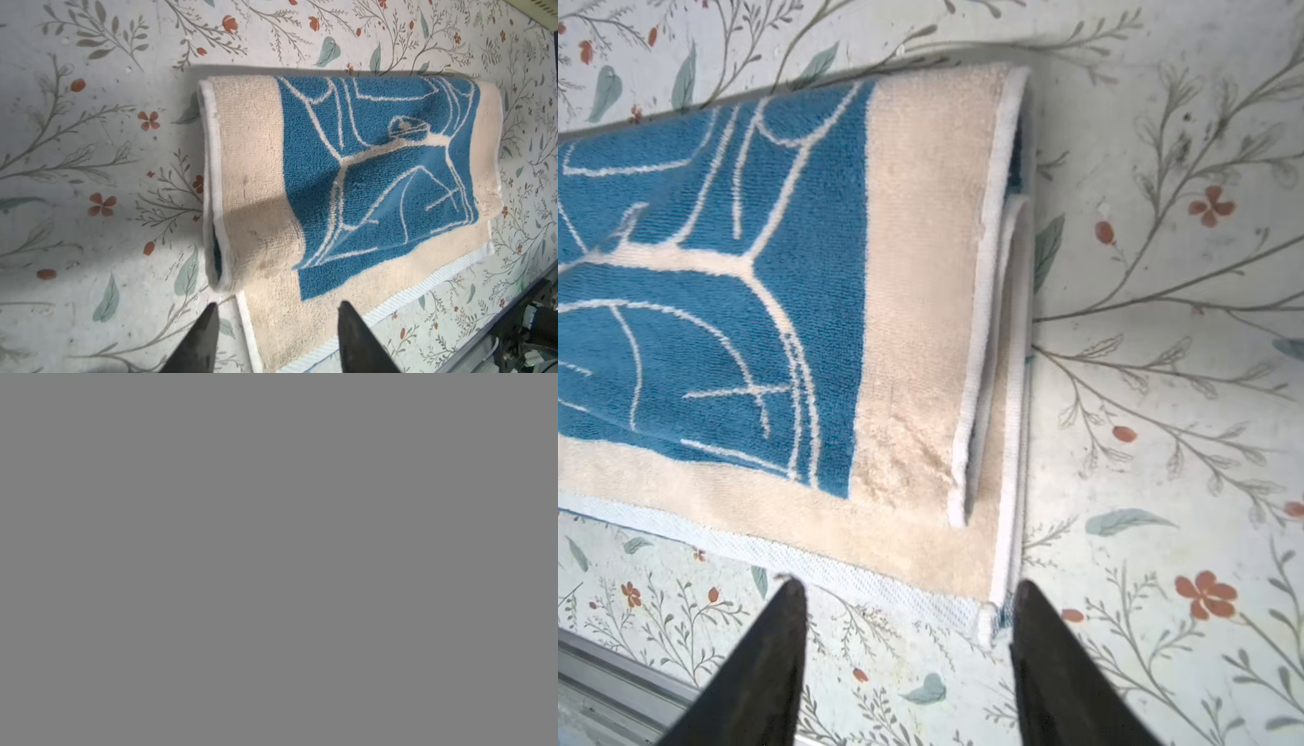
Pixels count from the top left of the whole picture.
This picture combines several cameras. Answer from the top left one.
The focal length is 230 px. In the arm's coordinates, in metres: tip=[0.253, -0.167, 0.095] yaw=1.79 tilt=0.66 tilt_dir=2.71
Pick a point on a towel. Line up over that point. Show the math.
Towel: pixel (359, 161)
Spot straight below the gripper: (242, 281)
Error right in the image ≈ 0.100 m
Error up in the image ≈ 0.071 m
Image right, in the arm's axes = (cos(yaw), sin(yaw)) = (cos(1.79), sin(1.79)) = (-0.217, 0.976)
Image up, in the arm's axes = (-sin(yaw), cos(yaw)) = (-0.976, -0.217)
Move = error right · image right + error up · image up = 0.100 · (-0.217, 0.976) + 0.071 · (-0.976, -0.217) = (-0.091, 0.082) m
Target = tip + move = (0.253, -0.167) + (-0.091, 0.082) = (0.162, -0.085) m
Distance to move = √((-0.091)² + 0.082²) = 0.122 m
Lined up before the move (within 0.02 m)? 0.122 ≥ 0.02, so no
